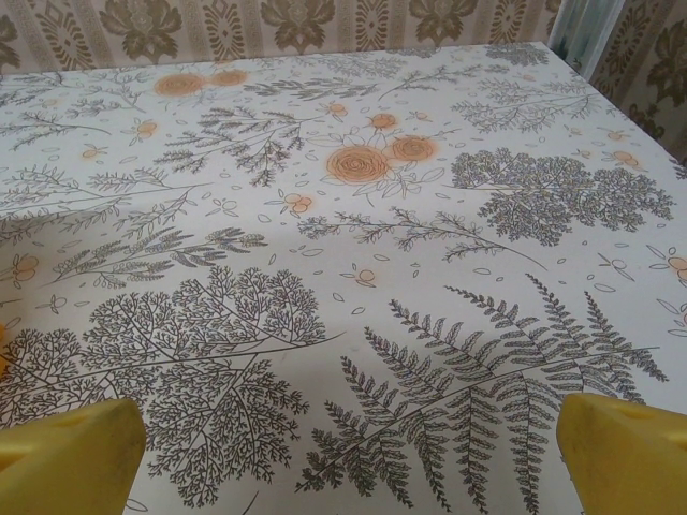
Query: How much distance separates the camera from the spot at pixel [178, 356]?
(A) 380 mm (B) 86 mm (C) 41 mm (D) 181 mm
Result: (D)
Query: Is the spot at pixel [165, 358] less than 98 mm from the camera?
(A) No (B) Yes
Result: (A)
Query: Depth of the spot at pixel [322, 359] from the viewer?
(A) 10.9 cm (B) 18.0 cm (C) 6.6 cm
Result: (B)
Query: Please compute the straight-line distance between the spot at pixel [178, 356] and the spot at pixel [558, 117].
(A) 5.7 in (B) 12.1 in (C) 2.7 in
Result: (B)
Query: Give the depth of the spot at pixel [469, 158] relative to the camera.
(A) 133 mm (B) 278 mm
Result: (B)
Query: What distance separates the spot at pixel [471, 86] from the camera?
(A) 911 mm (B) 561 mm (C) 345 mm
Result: (C)
